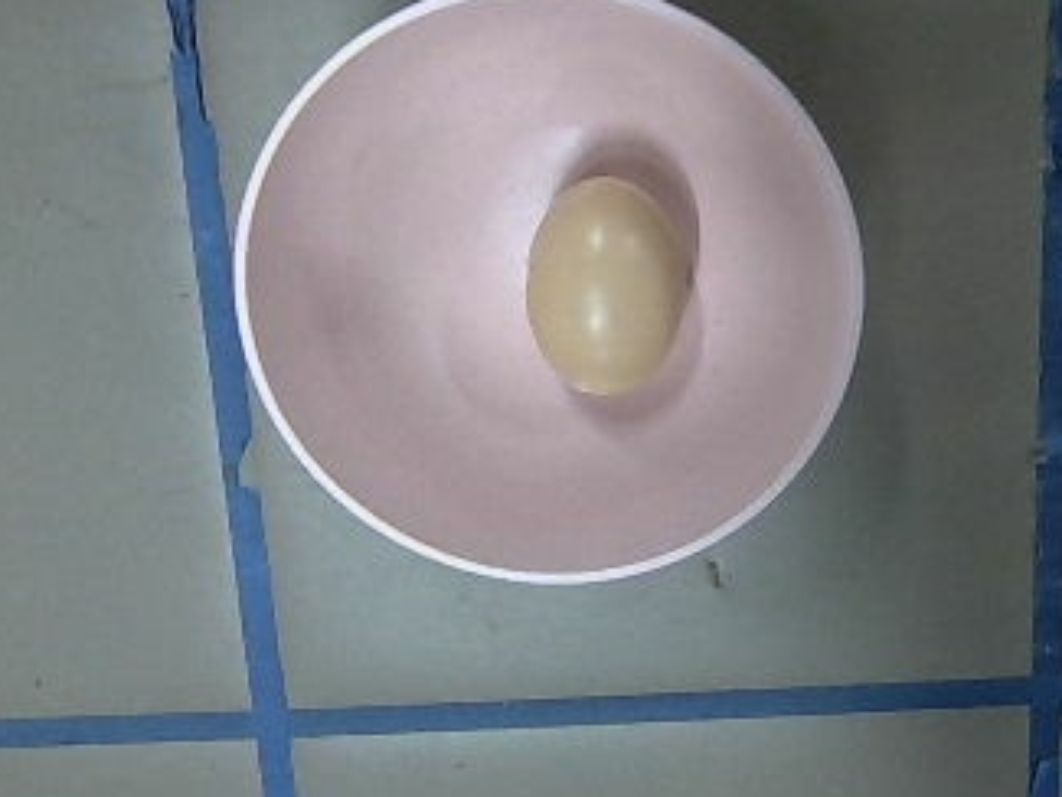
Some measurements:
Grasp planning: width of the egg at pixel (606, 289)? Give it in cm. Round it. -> Around 4cm.
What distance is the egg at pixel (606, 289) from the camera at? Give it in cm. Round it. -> Around 39cm.
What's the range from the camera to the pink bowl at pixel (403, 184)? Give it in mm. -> Around 410mm.
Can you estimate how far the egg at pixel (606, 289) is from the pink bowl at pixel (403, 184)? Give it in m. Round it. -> Around 0.07m.
